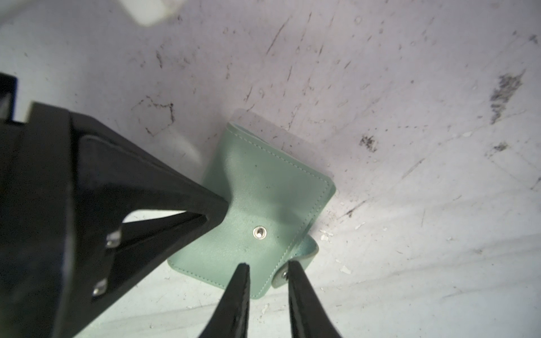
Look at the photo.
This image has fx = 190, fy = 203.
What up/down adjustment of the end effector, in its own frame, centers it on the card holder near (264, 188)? 2 cm up
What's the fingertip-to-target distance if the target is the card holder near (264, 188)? 5 cm
